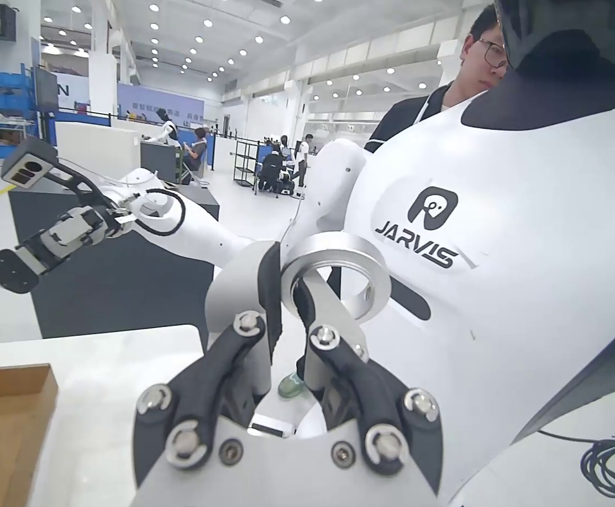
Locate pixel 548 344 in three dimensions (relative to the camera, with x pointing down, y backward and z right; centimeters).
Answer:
(5.7, -16.5, 15.2)

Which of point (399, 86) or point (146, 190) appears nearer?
point (146, 190)

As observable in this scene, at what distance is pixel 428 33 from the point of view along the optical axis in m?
5.111

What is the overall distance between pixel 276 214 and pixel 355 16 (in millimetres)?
4410

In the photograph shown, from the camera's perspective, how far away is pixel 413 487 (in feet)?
0.171

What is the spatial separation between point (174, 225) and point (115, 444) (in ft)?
1.226

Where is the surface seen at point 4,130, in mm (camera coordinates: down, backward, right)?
(-2316, -4124, -5575)

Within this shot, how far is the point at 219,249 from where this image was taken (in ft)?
1.755

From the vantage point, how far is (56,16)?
4.870 metres

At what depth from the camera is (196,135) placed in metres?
5.285

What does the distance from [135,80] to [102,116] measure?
1589 mm

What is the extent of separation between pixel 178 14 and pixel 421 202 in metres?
8.489

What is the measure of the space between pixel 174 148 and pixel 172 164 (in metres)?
0.218

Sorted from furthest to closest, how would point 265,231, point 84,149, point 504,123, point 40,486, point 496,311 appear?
point 265,231, point 84,149, point 40,486, point 504,123, point 496,311

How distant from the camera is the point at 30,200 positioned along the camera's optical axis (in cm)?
81.7

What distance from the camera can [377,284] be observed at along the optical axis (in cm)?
13.0

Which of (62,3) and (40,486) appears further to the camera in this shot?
(62,3)

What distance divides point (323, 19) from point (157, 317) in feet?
23.213

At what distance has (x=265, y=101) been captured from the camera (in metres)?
6.831

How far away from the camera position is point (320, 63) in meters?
6.670

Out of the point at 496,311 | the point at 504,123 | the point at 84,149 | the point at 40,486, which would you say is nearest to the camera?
the point at 496,311

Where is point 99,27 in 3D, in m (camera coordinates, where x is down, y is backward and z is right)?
(-4.807, -5.027, -4.373)

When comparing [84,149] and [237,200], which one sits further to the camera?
[237,200]
